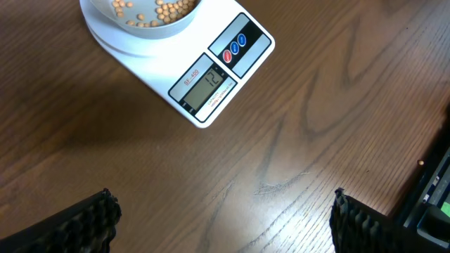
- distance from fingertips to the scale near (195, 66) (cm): 21
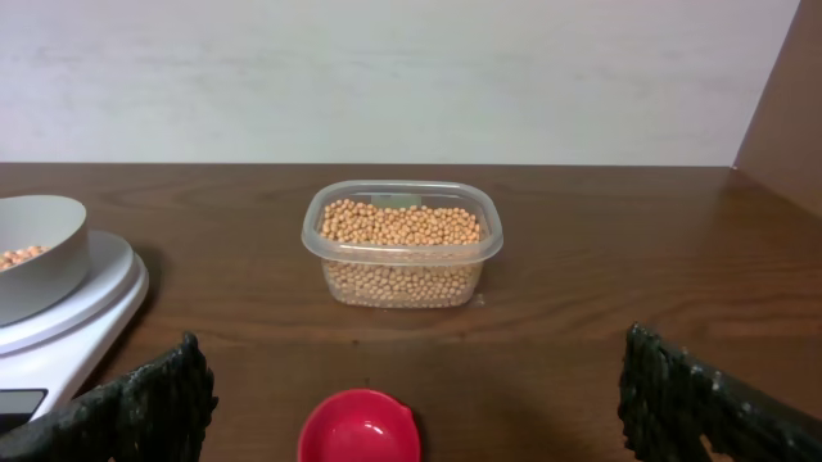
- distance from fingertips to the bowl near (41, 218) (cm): 37
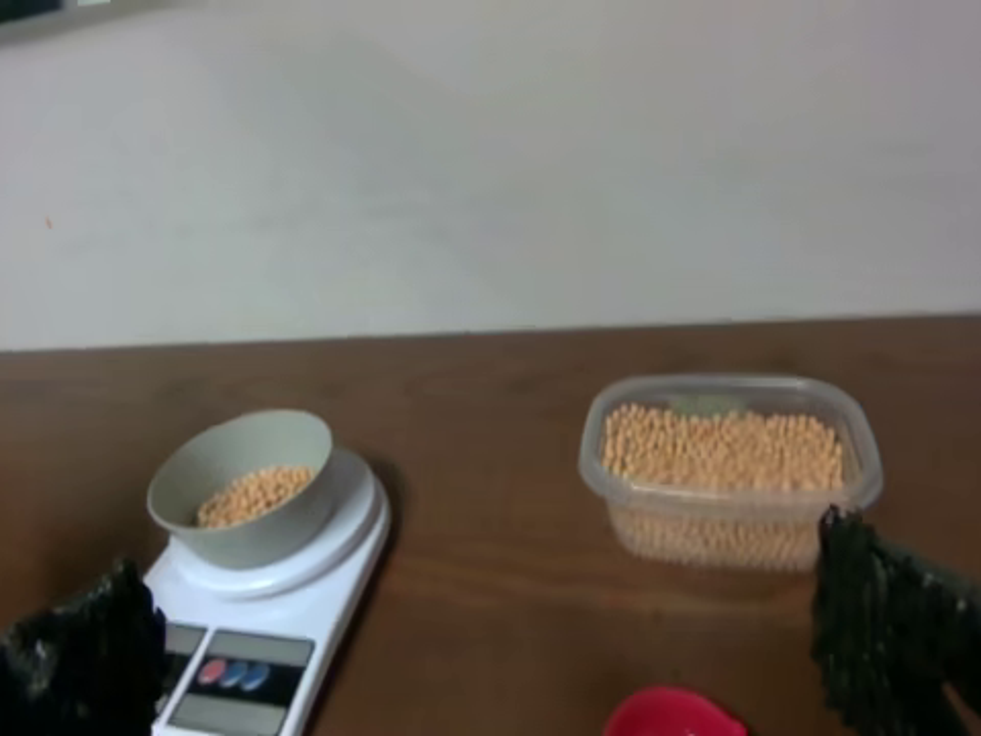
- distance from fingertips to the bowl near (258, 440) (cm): 41
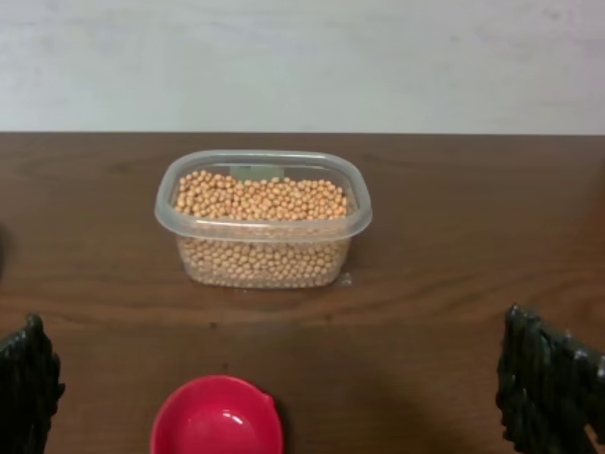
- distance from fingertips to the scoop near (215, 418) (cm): 17
